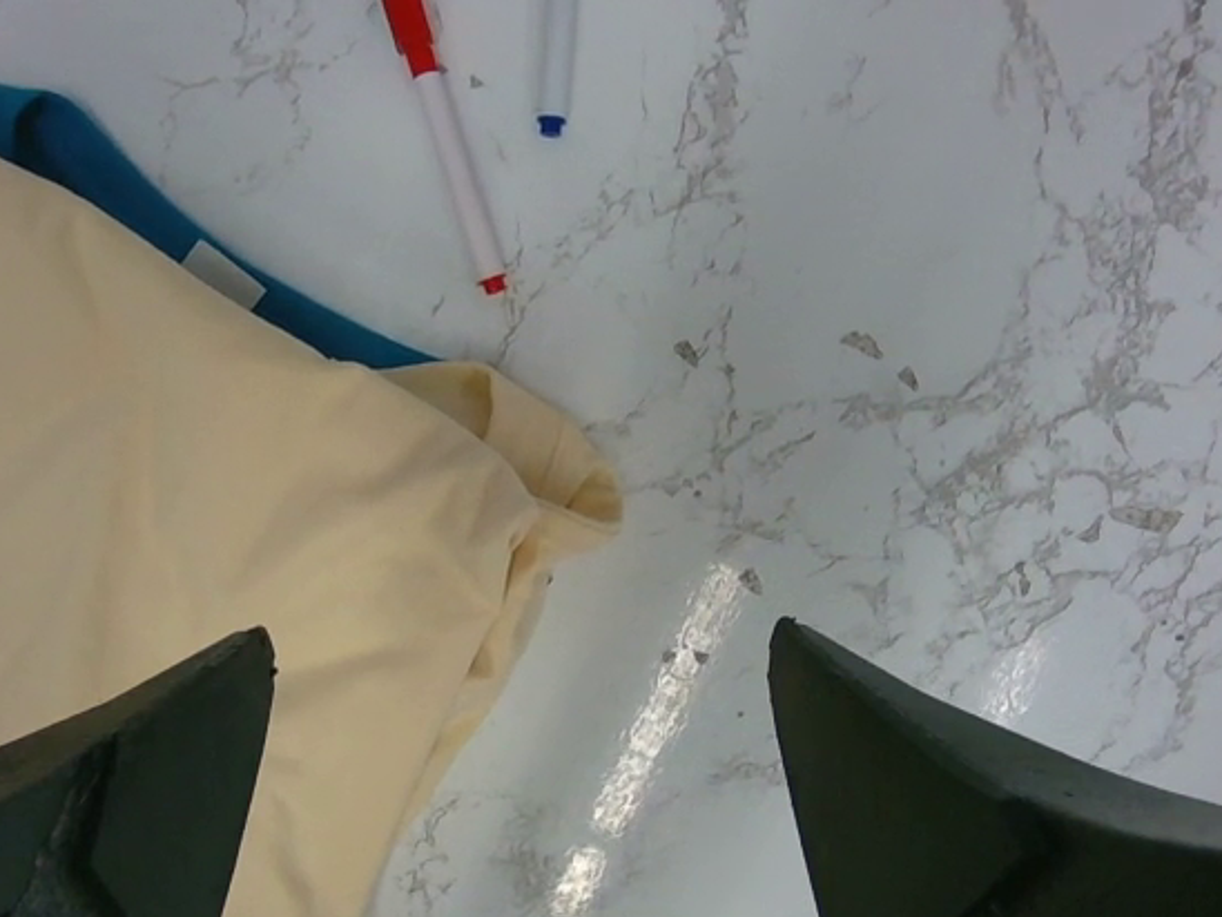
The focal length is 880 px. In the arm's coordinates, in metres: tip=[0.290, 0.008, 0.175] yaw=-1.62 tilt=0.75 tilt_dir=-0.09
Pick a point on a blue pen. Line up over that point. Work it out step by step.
Blue pen: at (556, 65)
Spot straight below the gripper: (509, 551)
Gap right in the picture ≈ 0.018 m
Gap up in the picture ≈ 0.152 m
Picture right, in the arm's axes = (cos(yaw), sin(yaw)) = (cos(-1.62), sin(-1.62)) = (-0.049, -0.999)
Picture up, in the arm's axes = (-sin(yaw), cos(yaw)) = (0.999, -0.049)
Move = gap right · picture right + gap up · picture up = 0.018 · (-0.049, -0.999) + 0.152 · (0.999, -0.049) = (0.151, -0.025) m
Goal = tip + move = (0.290, 0.008) + (0.151, -0.025) = (0.441, -0.017) m
Length of the move = √(0.151² + (-0.025)²) = 0.153 m
Lined up already (within 0.02 m)? 0.153 ≥ 0.02, so no
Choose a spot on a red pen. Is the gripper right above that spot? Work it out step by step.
Red pen: at (449, 146)
Spot straight below the gripper: (509, 551)
Gap right in the picture ≈ -0.017 m
Gap up in the picture ≈ 0.127 m
Picture right, in the arm's axes = (cos(yaw), sin(yaw)) = (cos(-1.62), sin(-1.62)) = (-0.049, -0.999)
Picture up, in the arm's axes = (-sin(yaw), cos(yaw)) = (0.999, -0.049)
Move = gap right · picture right + gap up · picture up = -0.017 · (-0.049, -0.999) + 0.127 · (0.999, -0.049) = (0.128, 0.011) m
Goal = tip + move = (0.290, 0.008) + (0.128, 0.011) = (0.418, 0.019) m
Length of the move = √(0.128² + 0.011²) = 0.128 m
Lined up (within 0.02 m)? 0.128 ≥ 0.02, so no
